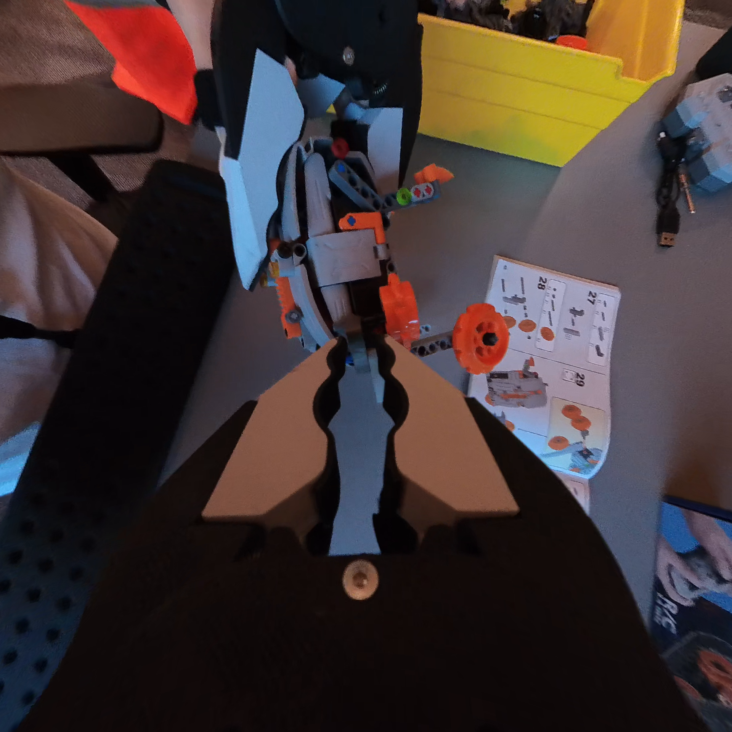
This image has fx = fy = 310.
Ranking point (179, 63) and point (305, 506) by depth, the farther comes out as point (179, 63).
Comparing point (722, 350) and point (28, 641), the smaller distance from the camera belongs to point (28, 641).
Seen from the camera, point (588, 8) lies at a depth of 31.9 centimeters.
